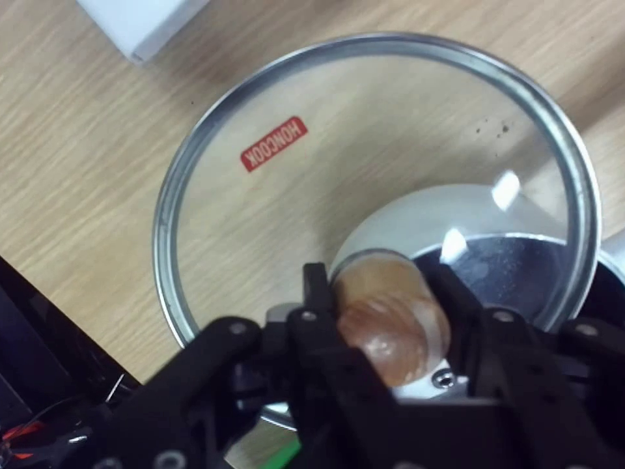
<question>If you stretched a string from point (x=170, y=301) straight to point (x=122, y=83), how long would it be?
[A] 297mm [B] 152mm</question>
<answer>[B] 152mm</answer>
<question>distance from camera to point (x=79, y=360)?
[A] 695mm [B] 1238mm [C] 390mm [D] 219mm</question>
<answer>[C] 390mm</answer>
<question>Which one is more in the foreground, point (x=297, y=34) or point (x=43, y=193)?
[A] point (x=297, y=34) [B] point (x=43, y=193)</question>
<answer>[A] point (x=297, y=34)</answer>
<question>300mm: is point (x=170, y=301) farther than that from the camera?
[A] Yes [B] No</question>
<answer>[B] No</answer>
<question>Can you estimate how far point (x=43, y=193) is from point (x=79, y=360)?
[A] 291mm [B] 159mm</question>
<answer>[B] 159mm</answer>
